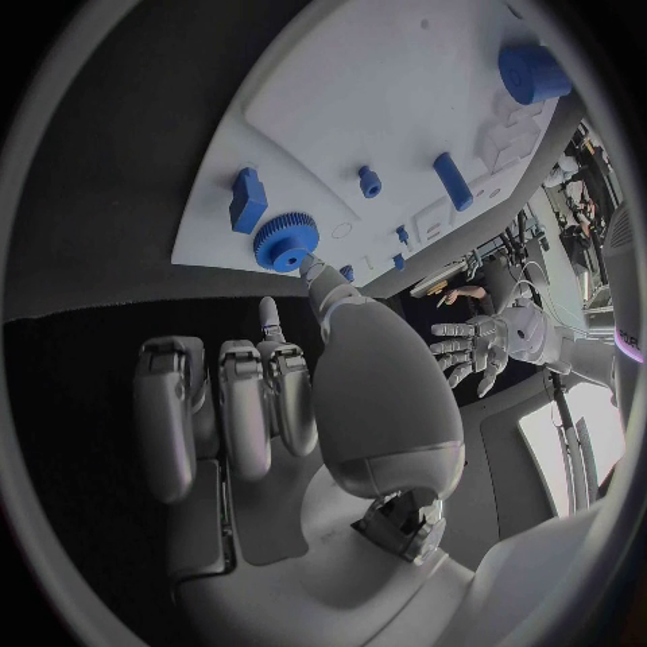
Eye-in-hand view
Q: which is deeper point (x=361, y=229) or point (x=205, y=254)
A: Point (x=361, y=229).
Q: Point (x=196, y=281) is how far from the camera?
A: 15.5 centimeters.
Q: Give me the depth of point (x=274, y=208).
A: 11.9 centimeters.
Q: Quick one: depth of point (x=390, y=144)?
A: 8.4 centimeters.
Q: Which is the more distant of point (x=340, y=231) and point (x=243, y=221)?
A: Point (x=340, y=231).
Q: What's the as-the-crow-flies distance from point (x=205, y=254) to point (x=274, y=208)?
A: 6.3 centimeters.
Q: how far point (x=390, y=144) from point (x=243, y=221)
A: 9.3 centimeters.
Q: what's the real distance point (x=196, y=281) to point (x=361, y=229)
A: 18.2 centimeters.
